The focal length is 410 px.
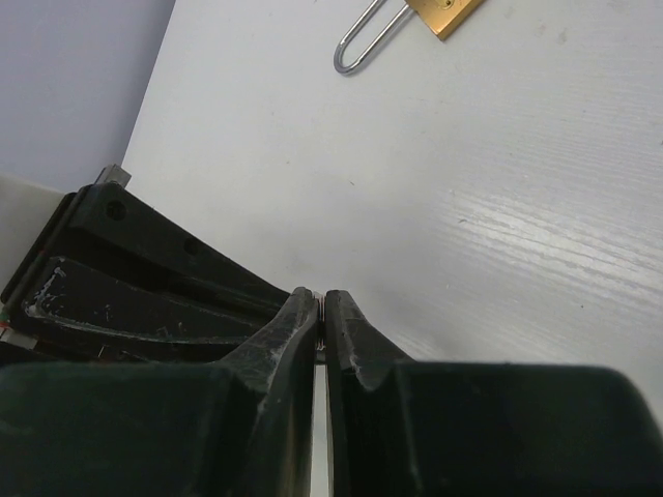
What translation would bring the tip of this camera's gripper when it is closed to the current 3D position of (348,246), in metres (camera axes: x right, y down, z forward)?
(0.019, -0.017, 0.197)

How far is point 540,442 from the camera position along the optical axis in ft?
0.096

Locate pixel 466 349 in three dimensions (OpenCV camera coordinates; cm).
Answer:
(9.1, 6.9, 26.8)

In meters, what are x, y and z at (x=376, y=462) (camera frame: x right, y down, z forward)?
(0.005, 0.022, 0.042)

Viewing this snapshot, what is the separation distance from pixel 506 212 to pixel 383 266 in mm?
99

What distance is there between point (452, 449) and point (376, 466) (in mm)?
16

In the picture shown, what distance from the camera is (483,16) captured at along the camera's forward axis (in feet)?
0.989

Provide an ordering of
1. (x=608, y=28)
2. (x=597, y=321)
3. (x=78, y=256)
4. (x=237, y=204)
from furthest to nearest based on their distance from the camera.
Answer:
(x=237, y=204), (x=608, y=28), (x=597, y=321), (x=78, y=256)

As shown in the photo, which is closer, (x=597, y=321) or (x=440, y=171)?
(x=597, y=321)

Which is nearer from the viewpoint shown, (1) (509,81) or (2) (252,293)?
(2) (252,293)

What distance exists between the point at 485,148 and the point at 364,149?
0.107m

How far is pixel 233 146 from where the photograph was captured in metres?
0.484

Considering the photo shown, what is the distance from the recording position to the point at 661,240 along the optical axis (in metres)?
0.213

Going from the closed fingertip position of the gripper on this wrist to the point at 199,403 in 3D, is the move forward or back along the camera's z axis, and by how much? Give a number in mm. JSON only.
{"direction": "back", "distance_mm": 118}

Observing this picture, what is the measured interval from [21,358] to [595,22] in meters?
0.348

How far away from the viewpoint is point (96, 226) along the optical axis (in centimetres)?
14.8

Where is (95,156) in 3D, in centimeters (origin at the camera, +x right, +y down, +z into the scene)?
(-39.9, -15.2, 69.1)

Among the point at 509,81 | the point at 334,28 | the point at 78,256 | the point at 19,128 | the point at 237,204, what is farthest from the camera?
the point at 19,128

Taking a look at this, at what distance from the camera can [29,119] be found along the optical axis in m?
0.611

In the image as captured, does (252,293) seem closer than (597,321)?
Yes

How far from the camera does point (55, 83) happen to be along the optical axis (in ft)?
2.026

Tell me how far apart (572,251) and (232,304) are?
19.8 centimetres

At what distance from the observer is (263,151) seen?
44.5cm

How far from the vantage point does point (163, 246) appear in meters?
0.160

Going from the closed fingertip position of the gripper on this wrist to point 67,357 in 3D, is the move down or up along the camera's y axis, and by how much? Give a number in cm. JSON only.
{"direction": "down", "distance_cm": 2.5}

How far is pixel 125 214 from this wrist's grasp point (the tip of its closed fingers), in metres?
0.082

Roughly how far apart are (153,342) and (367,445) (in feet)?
0.468
